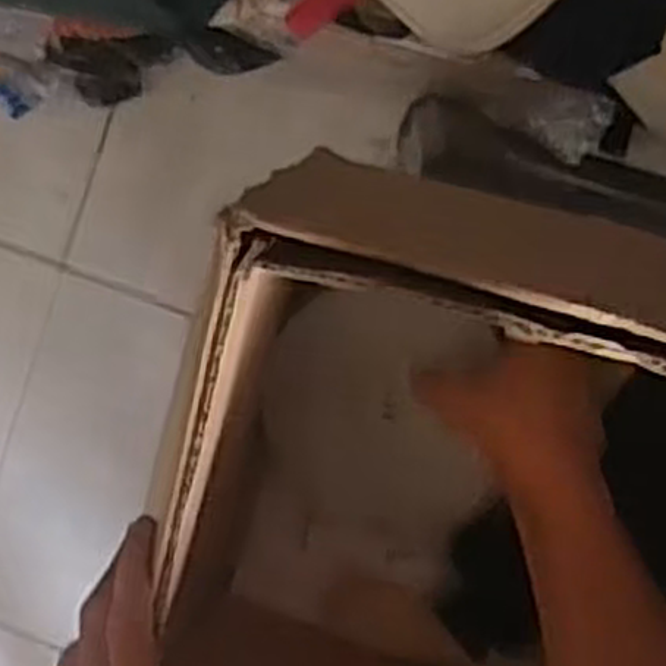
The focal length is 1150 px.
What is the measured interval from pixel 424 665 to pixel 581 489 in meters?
0.262

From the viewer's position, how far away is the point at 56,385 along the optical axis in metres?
1.260

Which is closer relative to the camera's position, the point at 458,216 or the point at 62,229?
the point at 458,216

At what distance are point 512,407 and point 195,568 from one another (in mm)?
273

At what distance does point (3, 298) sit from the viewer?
1257 millimetres

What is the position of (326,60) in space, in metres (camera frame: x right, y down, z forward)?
(-0.006, -0.265, 1.103)

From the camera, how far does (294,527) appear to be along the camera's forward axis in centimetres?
73.4

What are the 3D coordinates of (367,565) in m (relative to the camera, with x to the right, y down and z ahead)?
(0.021, 0.142, 0.727)

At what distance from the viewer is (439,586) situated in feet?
2.344

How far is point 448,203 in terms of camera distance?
53.9 cm

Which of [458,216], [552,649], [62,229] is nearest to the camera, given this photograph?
[552,649]

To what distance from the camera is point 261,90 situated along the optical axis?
1127 mm

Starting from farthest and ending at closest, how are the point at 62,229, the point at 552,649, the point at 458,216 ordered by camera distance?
1. the point at 62,229
2. the point at 458,216
3. the point at 552,649

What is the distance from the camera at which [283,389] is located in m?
0.671

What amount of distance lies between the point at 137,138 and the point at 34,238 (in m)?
0.163

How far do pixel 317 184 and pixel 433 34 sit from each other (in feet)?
0.650

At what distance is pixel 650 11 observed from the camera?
0.746 m

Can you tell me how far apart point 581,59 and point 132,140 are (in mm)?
551

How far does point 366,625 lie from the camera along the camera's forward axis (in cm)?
72.1

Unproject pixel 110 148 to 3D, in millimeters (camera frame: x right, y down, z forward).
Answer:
(-233, -193, 1192)

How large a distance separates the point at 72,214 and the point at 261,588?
2.008ft
